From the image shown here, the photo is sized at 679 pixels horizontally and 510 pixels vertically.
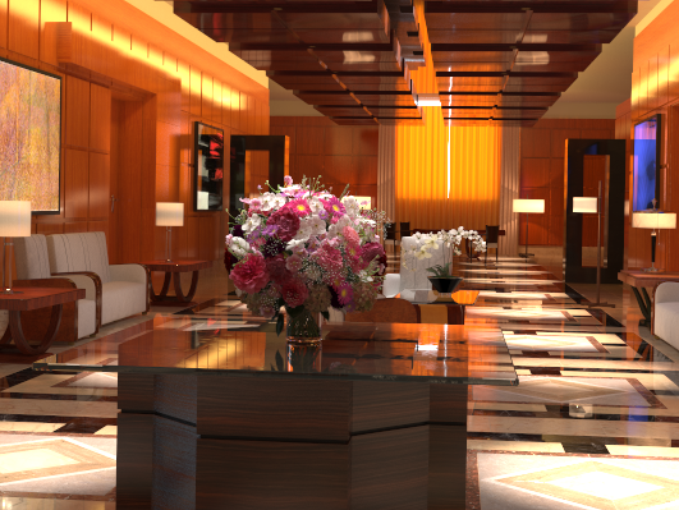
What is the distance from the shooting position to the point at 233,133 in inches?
835

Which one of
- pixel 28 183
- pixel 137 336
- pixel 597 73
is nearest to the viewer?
pixel 137 336

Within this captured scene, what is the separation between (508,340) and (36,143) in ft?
16.5

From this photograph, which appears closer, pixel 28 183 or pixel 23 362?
pixel 23 362

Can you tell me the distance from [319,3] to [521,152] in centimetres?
1999

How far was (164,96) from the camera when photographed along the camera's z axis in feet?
51.3

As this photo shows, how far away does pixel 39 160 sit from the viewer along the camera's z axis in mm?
11303

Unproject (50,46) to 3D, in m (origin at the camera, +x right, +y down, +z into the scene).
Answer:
(-2.99, -2.16, 11.67)

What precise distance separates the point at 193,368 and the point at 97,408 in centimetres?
353

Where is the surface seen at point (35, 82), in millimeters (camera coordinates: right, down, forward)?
(-3006, -1706, 11140)

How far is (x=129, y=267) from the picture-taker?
12.7 metres

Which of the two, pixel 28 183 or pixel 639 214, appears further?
pixel 639 214

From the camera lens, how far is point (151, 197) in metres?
15.3

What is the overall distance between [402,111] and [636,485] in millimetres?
19104

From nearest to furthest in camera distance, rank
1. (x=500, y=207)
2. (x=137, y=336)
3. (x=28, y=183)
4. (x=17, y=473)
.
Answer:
(x=137, y=336) → (x=17, y=473) → (x=28, y=183) → (x=500, y=207)

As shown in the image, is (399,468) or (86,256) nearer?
(399,468)

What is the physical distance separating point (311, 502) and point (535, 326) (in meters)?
8.77

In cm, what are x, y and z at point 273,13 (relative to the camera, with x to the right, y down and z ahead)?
(-71, -256, 1193)

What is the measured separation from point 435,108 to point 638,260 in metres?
15.0

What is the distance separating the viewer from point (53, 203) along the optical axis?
11735 mm

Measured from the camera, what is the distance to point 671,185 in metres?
14.6

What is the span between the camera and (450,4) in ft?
38.1

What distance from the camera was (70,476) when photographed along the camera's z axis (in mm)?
5318
